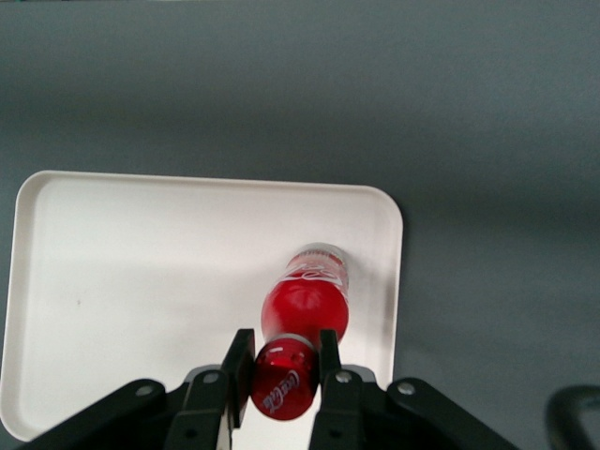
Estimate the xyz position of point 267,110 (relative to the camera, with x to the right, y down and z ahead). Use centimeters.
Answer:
(-3.5, -11.0, 34.3)

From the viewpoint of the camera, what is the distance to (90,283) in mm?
360

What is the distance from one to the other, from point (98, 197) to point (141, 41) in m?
0.163

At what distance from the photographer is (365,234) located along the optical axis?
1.068ft

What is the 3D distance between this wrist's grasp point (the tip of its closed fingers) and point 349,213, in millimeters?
191

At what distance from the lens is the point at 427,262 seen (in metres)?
0.320

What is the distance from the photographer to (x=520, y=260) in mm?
310

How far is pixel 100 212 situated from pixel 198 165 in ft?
0.368

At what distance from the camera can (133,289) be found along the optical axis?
0.354 metres

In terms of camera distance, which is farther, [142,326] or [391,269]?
[142,326]

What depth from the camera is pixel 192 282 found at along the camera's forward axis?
34.6 centimetres

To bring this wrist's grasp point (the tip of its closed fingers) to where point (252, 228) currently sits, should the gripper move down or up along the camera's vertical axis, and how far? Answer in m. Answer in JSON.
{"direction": "up", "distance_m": 0.051}

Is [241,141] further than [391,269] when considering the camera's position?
Yes

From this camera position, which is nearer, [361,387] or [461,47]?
[361,387]

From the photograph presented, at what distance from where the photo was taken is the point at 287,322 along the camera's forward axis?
170 mm

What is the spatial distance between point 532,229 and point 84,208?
16.70 inches

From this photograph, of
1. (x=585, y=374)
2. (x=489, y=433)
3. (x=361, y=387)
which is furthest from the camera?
(x=585, y=374)

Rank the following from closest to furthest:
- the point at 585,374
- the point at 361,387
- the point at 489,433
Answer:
the point at 489,433
the point at 361,387
the point at 585,374

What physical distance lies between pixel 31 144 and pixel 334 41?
0.328 metres

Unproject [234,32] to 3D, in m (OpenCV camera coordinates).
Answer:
(-0.068, -0.188, 0.349)

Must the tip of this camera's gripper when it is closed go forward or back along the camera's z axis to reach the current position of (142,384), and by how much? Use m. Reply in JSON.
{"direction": "back", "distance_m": 0.047}

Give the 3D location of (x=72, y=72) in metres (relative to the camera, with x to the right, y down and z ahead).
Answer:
(-0.240, -0.158, 0.370)

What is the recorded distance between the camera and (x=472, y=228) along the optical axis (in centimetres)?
31.6

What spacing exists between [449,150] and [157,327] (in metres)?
0.321

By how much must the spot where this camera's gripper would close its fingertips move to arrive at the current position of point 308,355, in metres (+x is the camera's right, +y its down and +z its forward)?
(0.011, -0.003, -0.016)

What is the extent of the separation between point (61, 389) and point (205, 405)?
36.2 centimetres

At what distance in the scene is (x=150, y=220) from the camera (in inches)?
13.93
